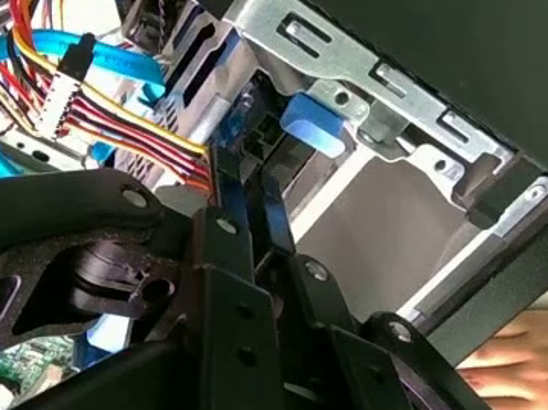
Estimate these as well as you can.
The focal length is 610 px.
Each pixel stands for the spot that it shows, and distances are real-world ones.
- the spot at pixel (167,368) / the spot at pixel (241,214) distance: 4.9 centimetres
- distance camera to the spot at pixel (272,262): 12.9 centimetres
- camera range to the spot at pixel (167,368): 8.4 centimetres
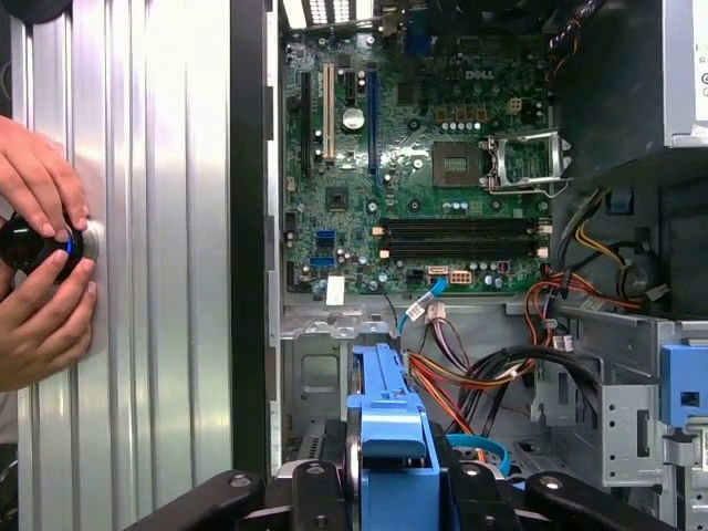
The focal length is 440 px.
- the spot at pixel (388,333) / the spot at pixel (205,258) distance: 23.4 centimetres
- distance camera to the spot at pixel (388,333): 26.6 centimetres
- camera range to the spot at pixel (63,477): 42.7 centimetres
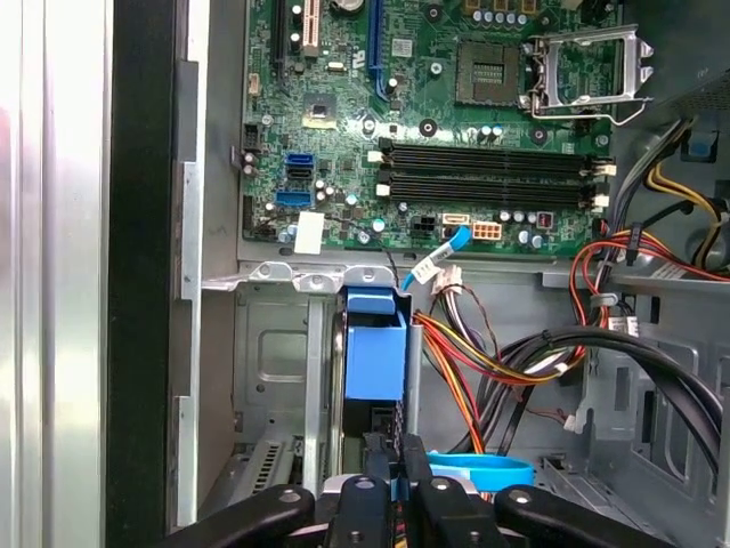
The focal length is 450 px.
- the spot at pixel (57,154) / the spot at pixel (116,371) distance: 24.0 centimetres
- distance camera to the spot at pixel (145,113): 13.6 centimetres
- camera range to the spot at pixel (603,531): 9.0 centimetres
